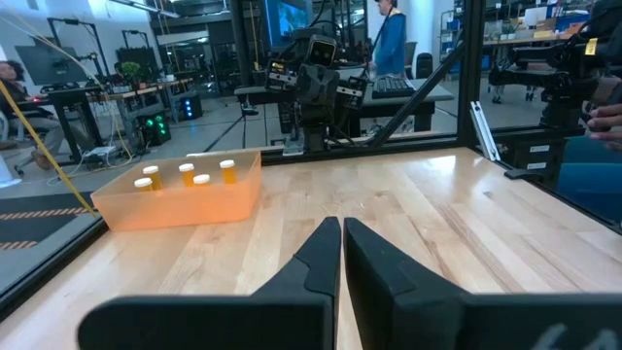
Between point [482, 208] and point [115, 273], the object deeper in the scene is point [482, 208].
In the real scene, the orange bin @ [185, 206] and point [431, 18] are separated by 460.2cm, point to point.
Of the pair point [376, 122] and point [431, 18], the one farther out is point [431, 18].
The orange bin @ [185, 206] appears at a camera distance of 49.5cm.
